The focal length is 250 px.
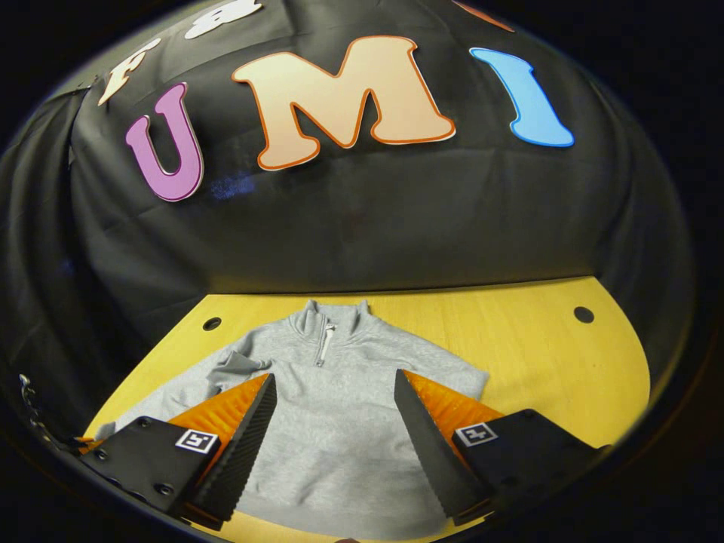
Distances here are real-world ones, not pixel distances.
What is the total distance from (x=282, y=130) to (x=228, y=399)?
18.20 inches

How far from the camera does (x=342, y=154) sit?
15.31 inches

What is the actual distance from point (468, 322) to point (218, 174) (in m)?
0.604

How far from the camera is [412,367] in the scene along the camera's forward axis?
1.037 ft

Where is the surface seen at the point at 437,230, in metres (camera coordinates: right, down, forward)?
(0.147, -0.089, 0.444)

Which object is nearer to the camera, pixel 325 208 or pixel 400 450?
pixel 400 450

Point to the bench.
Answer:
(551, 362)

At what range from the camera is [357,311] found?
455mm

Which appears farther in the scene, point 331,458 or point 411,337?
point 411,337

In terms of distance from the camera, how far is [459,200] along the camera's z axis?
0.406 m

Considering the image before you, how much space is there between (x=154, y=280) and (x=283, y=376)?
0.612 metres

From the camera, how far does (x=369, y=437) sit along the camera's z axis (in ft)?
0.693

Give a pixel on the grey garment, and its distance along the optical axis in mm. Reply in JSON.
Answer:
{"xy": [332, 422], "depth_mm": 239}

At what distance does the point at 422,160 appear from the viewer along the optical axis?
38.0cm

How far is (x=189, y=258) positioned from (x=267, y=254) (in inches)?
10.04

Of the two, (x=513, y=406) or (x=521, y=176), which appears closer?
(x=513, y=406)

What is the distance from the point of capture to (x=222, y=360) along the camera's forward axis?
32.1 centimetres

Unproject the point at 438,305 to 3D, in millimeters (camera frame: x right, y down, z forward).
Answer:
(159, 77, 475)

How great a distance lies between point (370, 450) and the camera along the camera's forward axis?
0.637 feet
